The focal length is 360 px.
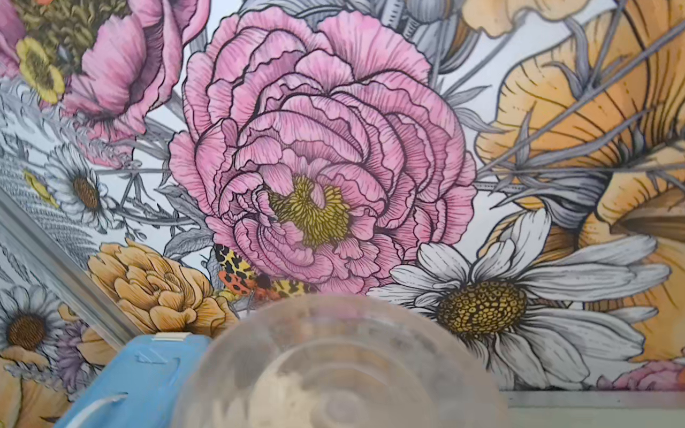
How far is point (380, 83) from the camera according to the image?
0.33 metres

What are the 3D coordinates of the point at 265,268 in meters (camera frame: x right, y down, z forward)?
(-0.108, 0.073, 0.488)

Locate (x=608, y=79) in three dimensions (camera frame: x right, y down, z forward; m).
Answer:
(0.195, -0.090, 0.286)

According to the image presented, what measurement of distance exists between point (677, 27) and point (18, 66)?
0.61 m

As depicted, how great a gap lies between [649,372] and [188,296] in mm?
629

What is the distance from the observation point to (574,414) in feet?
1.36

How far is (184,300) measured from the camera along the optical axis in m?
0.58

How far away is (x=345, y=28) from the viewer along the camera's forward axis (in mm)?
313

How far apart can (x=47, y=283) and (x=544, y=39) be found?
742 millimetres

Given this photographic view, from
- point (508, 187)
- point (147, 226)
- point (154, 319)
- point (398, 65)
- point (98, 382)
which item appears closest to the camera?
point (398, 65)

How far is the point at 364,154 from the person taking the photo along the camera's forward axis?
0.37m

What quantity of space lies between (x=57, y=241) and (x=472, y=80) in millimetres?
657

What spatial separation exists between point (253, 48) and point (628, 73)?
0.30 meters

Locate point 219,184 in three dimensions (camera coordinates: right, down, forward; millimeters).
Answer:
(-148, -31, 430)

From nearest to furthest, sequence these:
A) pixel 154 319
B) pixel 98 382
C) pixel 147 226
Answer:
1. pixel 147 226
2. pixel 98 382
3. pixel 154 319

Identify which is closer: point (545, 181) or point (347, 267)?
point (545, 181)

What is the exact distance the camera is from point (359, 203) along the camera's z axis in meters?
0.40

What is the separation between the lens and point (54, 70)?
1.333 ft

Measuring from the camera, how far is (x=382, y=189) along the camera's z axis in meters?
0.38

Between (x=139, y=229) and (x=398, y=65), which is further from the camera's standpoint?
(x=139, y=229)

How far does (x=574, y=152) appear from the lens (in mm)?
317

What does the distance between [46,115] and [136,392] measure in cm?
36.3

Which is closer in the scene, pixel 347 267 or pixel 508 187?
pixel 508 187
